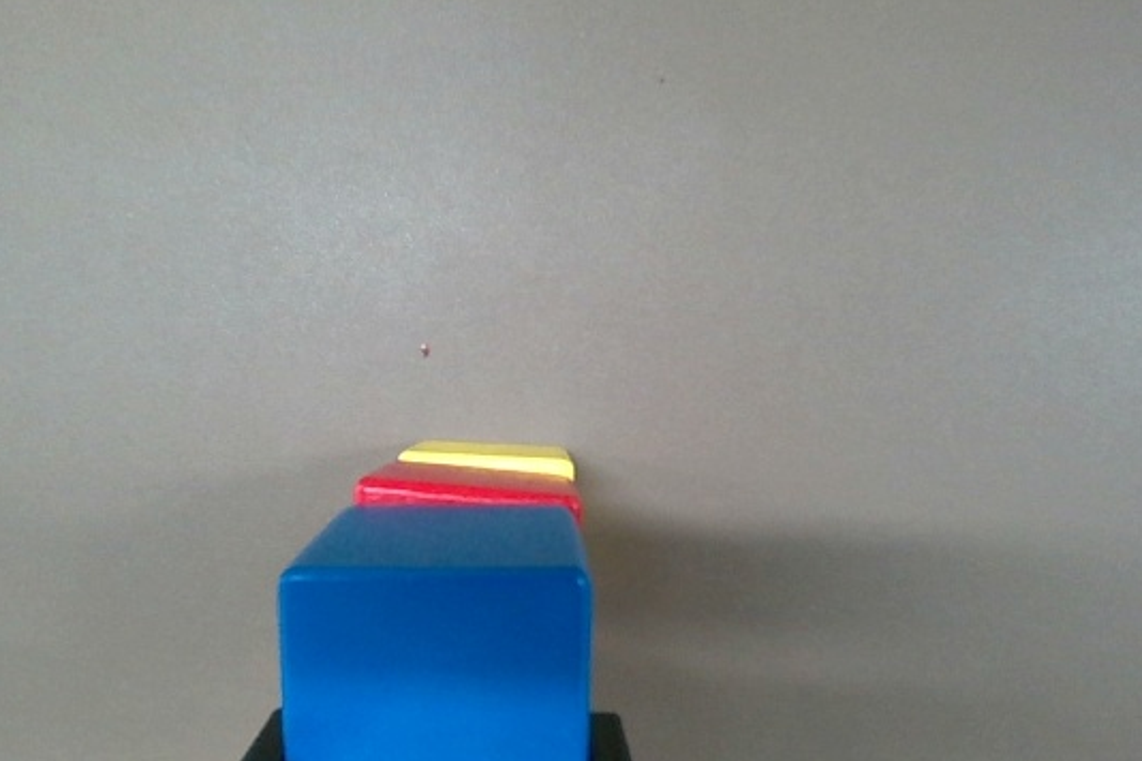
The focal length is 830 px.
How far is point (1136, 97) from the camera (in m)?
0.258
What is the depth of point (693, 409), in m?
0.271
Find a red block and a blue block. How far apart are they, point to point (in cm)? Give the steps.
Red block: at (403, 482), depth ≈ 18.8 cm
Blue block: at (437, 625), depth ≈ 12.7 cm
Difference in the image plane ≈ 2.4 cm
Depth difference = 18.8 − 12.7 = 6.1 cm
Distance = √(difference in the image plane² + depth difference²) = √(2.4² + 6.1²) = 6.6 cm
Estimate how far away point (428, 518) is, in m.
0.168
